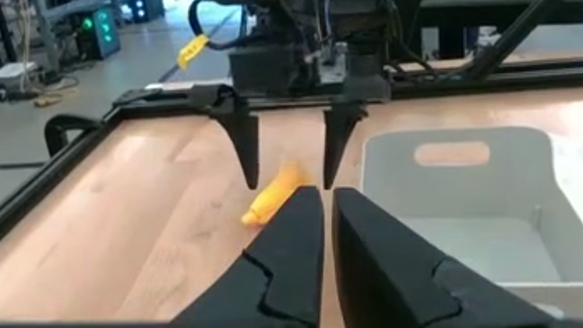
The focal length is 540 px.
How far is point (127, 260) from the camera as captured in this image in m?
0.456

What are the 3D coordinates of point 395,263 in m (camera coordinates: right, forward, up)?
(0.014, 0.074, -0.013)

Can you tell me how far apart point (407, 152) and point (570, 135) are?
0.787ft

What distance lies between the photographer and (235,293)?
0.215 feet

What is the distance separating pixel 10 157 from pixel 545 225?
319.5cm

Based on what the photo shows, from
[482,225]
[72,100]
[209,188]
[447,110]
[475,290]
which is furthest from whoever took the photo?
[72,100]

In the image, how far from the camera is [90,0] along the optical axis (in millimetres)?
4521

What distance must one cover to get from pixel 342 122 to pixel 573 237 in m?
0.192

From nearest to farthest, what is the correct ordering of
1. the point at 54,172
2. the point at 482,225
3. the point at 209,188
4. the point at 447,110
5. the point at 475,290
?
the point at 475,290
the point at 482,225
the point at 209,188
the point at 54,172
the point at 447,110

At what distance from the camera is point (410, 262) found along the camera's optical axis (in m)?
0.074

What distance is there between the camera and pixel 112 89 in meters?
3.923

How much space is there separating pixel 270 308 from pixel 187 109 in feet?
2.410

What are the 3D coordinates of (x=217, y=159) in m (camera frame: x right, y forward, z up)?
(-0.085, 0.621, 0.007)

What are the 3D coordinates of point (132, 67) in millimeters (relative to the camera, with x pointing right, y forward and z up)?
(-1333, 4439, 813)

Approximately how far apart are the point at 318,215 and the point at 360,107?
1.221 ft

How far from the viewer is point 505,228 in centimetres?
42.8

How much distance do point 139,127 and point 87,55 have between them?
14.501 ft

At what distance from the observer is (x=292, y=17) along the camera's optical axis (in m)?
0.434

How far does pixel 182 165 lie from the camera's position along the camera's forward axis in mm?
617

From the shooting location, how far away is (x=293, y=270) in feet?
0.235

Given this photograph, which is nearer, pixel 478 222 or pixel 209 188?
pixel 478 222

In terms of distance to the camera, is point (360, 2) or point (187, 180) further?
point (360, 2)
